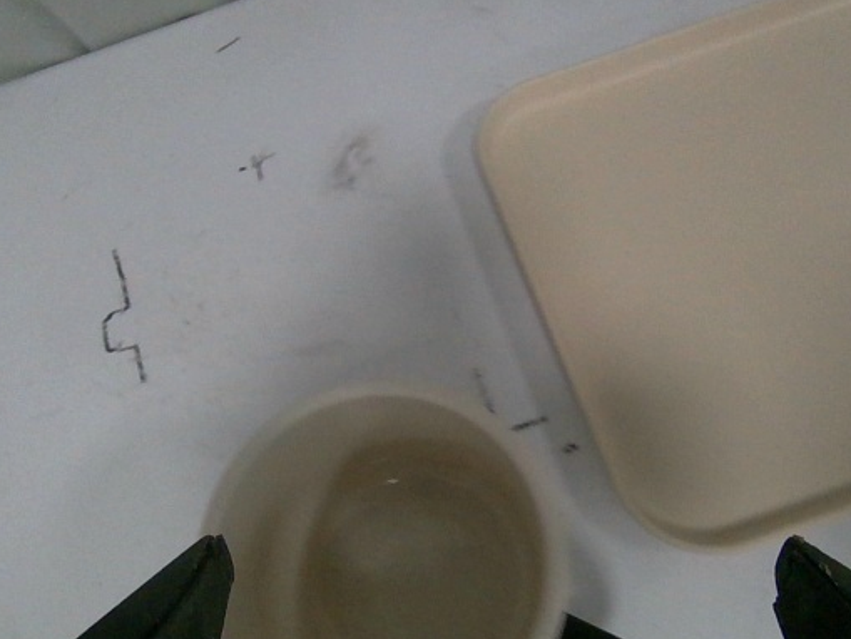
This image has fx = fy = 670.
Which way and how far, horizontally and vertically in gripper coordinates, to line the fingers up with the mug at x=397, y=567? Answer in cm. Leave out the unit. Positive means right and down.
[-2.0, 10.9]
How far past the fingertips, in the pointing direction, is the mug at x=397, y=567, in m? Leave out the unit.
0.107
